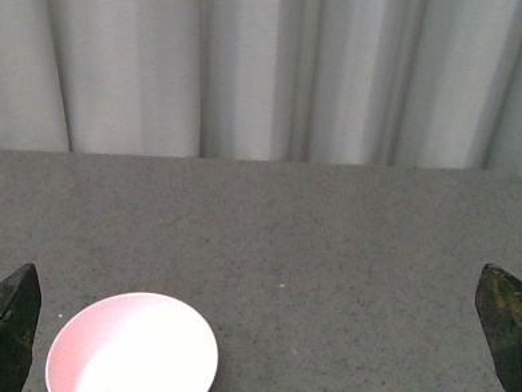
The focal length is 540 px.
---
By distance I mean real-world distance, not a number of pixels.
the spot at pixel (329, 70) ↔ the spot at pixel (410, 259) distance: 27 centimetres
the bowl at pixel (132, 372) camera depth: 43 centimetres
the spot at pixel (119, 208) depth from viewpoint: 61 centimetres
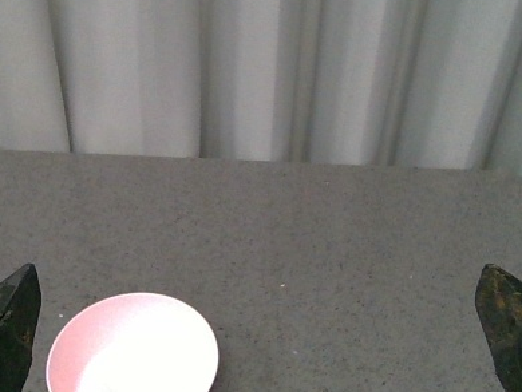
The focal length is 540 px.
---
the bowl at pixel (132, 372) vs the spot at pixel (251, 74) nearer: The bowl at pixel (132, 372)
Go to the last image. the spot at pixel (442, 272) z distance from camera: 56 centimetres
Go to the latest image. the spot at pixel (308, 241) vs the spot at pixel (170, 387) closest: The spot at pixel (170, 387)
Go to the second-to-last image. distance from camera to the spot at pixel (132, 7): 58 centimetres
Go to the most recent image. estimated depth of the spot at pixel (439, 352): 47 centimetres
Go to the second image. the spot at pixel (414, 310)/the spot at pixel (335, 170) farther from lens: The spot at pixel (335, 170)
